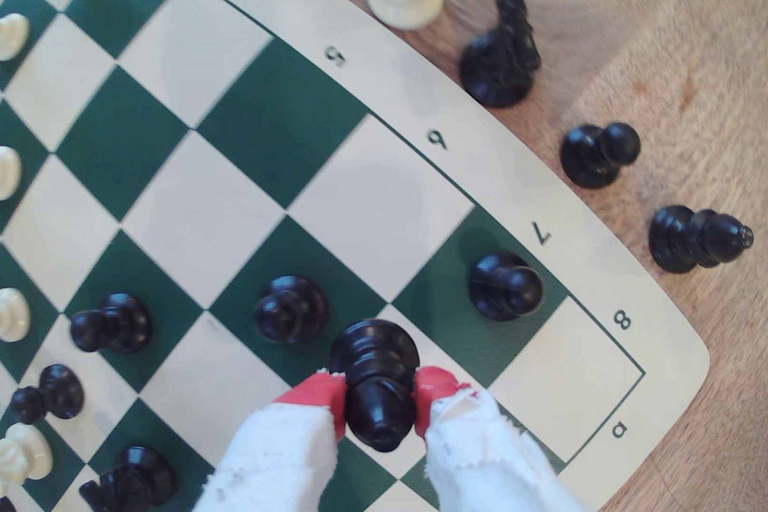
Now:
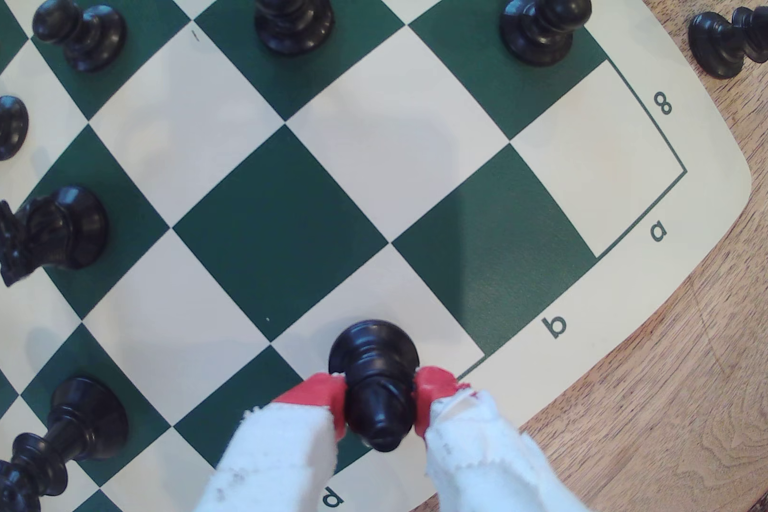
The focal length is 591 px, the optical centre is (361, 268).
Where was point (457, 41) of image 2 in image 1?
[435, 311]
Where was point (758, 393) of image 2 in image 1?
out of view
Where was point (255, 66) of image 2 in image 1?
[268, 352]
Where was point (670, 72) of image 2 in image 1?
[629, 288]
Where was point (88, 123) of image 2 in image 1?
[134, 396]
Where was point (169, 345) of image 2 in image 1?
out of view
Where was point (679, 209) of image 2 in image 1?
[639, 406]
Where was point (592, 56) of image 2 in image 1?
[555, 295]
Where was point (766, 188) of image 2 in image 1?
[725, 357]
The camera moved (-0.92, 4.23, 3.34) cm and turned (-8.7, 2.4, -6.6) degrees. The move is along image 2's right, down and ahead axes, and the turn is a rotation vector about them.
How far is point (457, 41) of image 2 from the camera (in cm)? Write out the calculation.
In image 1: (435, 311)
Lens distortion: too large to triangulate
Estimated depth ≈ 12.6 cm
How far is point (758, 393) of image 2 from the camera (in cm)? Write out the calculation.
In image 1: out of view, so can't triangulate
Estimated depth ≈ 14.1 cm
